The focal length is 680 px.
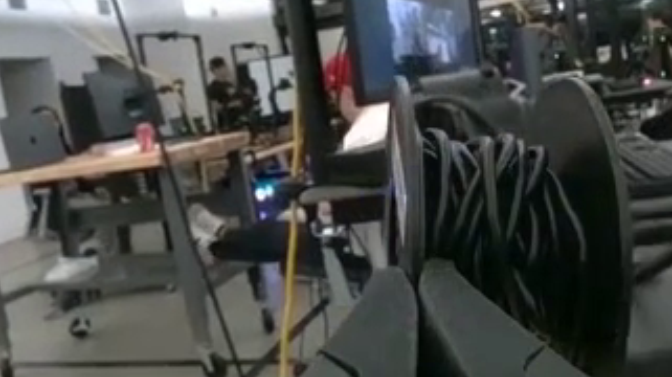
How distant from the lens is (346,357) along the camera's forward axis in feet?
0.234

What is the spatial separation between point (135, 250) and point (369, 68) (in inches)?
110.65

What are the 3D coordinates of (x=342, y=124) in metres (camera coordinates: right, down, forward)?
(0.012, -0.114, 1.213)

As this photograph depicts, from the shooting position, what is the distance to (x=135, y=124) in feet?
11.867

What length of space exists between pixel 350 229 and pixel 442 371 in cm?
111.7

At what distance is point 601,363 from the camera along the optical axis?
125mm

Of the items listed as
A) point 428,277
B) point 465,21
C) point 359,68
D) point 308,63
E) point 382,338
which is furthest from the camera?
point 465,21

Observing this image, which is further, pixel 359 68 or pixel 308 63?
pixel 308 63

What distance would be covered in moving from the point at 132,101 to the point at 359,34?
2883mm

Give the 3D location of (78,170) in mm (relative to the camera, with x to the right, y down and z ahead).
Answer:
(-1045, -74, 2791)

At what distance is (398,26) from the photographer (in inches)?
43.80

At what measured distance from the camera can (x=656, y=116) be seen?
3638 mm

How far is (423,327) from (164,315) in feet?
12.513

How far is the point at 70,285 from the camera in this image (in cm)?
329.9

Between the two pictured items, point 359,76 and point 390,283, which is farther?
point 359,76

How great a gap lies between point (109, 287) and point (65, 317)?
33.26 inches

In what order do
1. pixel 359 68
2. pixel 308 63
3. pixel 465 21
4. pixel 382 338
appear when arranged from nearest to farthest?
pixel 382 338
pixel 359 68
pixel 308 63
pixel 465 21

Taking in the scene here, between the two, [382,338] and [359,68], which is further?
[359,68]

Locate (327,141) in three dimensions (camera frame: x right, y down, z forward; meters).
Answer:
(-0.013, -0.080, 1.144)

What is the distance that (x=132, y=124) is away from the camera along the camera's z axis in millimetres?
3609

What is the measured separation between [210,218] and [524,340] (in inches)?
124.02

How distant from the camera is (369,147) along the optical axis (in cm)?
112.6

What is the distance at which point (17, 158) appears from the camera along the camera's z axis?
3.064 metres
